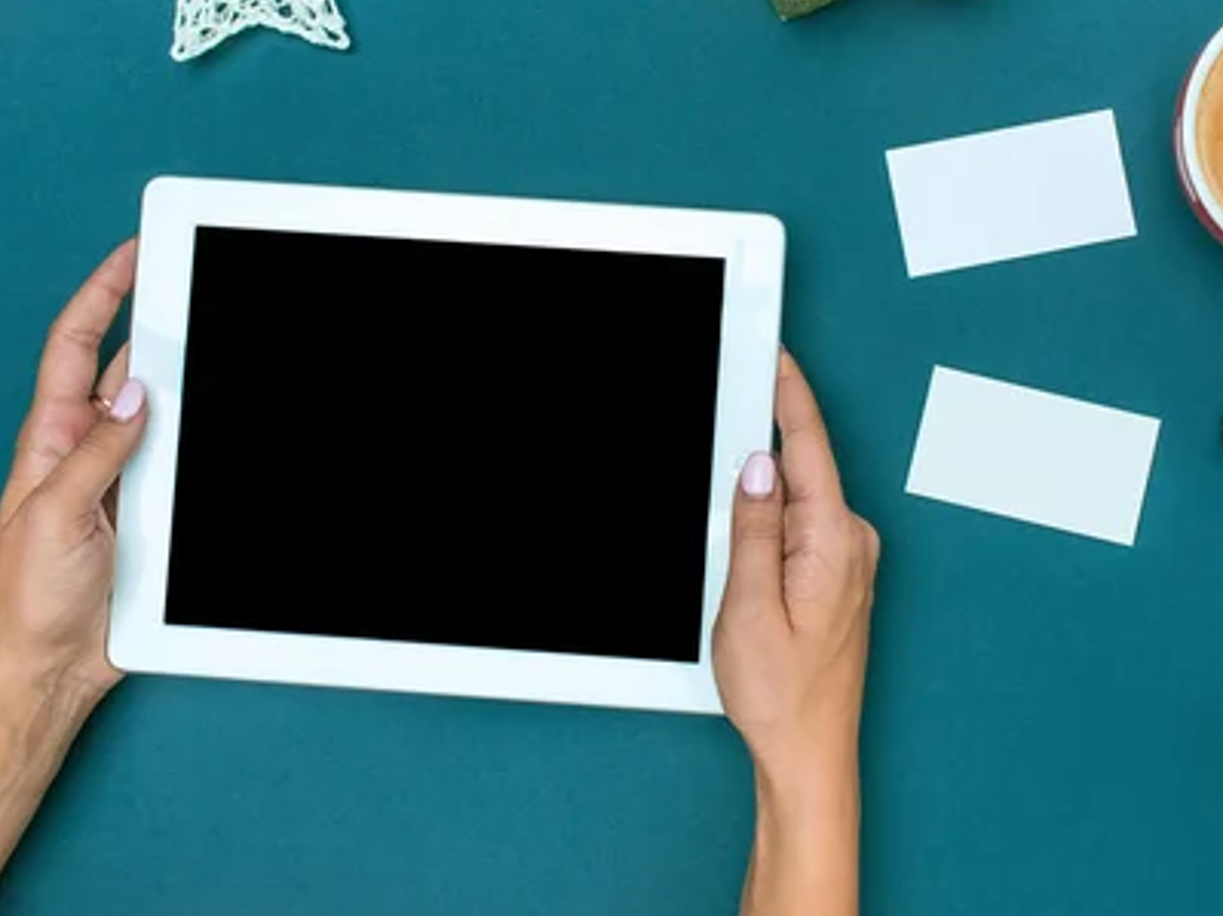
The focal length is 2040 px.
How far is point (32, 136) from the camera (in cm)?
79.4
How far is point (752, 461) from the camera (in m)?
0.736
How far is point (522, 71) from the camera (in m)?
0.790
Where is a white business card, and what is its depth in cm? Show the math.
Pixel: (1013, 194)
Opposite edges: (896, 215), (1123, 173)
Apparent size = √((1123 - 896)² + (215 - 173)²) = 231 px
Real size ≈ 8.8 cm
Depth = focal length · real size / apparent size = 2040 · 8.8 / 231 = 77.7 cm
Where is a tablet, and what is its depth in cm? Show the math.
Pixel: (442, 442)
Opposite edges: (130, 467), (767, 424)
Apparent size = √((767 - 130)² + (467 - 424)²) = 638 px
Real size ≈ 23.5 cm
Depth = focal length · real size / apparent size = 2040 · 23.5 / 638 = 75.1 cm
